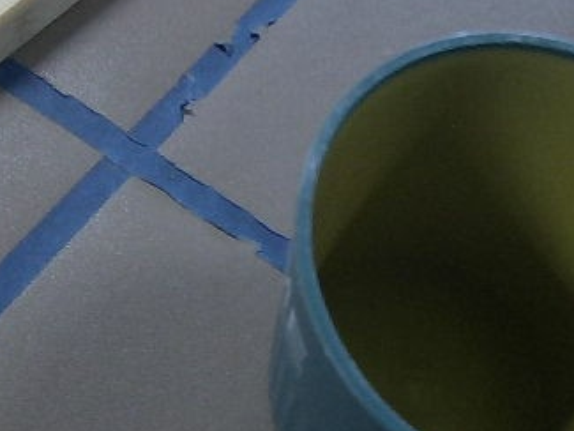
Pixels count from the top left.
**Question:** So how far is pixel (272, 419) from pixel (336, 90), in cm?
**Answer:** Measured point to point, pixel (272, 419) and pixel (336, 90) are 10 cm apart.

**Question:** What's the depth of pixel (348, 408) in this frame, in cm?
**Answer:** From the viewpoint of this photo, pixel (348, 408) is 12 cm away.

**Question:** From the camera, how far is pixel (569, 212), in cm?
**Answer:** In this image, the depth of pixel (569, 212) is roughly 18 cm.

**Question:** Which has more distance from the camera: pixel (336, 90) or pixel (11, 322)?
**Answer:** When pixel (11, 322) and pixel (336, 90) are compared by camera distance, the farther is pixel (336, 90).

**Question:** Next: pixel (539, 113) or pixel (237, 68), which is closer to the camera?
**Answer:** Measured from the camera, the closer of pixel (539, 113) and pixel (237, 68) is pixel (539, 113).

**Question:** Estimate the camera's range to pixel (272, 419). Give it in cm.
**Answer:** The range from the camera to pixel (272, 419) is 21 cm.

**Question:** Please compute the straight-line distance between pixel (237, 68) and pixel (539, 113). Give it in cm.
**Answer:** Pixel (237, 68) and pixel (539, 113) sit about 12 cm from each other.

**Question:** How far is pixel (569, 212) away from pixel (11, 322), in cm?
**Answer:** As the crow flies, pixel (569, 212) to pixel (11, 322) is 14 cm.

